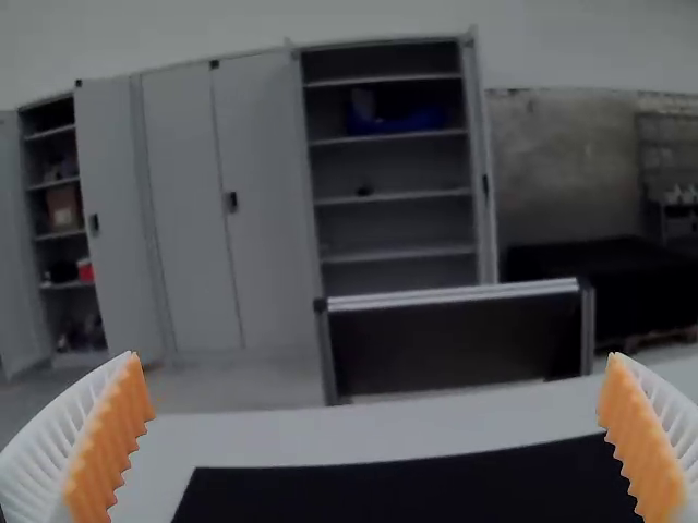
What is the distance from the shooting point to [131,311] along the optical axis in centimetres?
344.9

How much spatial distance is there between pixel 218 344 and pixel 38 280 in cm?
145.1

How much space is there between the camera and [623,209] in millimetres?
4127

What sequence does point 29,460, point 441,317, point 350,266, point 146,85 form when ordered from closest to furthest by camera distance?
point 29,460 → point 441,317 → point 146,85 → point 350,266

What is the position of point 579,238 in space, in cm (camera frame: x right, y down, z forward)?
(145.0, -24.9, 417.3)

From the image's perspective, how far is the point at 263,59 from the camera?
3.356 meters

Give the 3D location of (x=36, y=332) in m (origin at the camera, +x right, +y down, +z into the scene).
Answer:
(-2.441, 0.431, 3.580)

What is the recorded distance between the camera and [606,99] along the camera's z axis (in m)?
3.970

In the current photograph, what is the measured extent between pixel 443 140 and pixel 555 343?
2334mm

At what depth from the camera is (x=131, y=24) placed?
3.529 metres

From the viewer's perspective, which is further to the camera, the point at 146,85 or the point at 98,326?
the point at 98,326

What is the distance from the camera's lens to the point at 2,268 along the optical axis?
325.4 cm

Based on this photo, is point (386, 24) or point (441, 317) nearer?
point (441, 317)

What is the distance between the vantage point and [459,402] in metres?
1.107

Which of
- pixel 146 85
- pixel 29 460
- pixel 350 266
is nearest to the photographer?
pixel 29 460

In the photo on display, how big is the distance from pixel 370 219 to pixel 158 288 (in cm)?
145.6

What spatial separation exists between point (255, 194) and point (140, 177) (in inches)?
30.84

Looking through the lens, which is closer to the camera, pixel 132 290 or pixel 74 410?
pixel 74 410

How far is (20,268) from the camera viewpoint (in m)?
3.428

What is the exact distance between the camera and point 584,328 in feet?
5.498

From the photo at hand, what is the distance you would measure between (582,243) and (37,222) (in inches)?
153.20

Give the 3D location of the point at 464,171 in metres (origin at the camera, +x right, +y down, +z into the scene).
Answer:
(0.539, -0.650, 3.820)

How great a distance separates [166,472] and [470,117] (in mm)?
2941
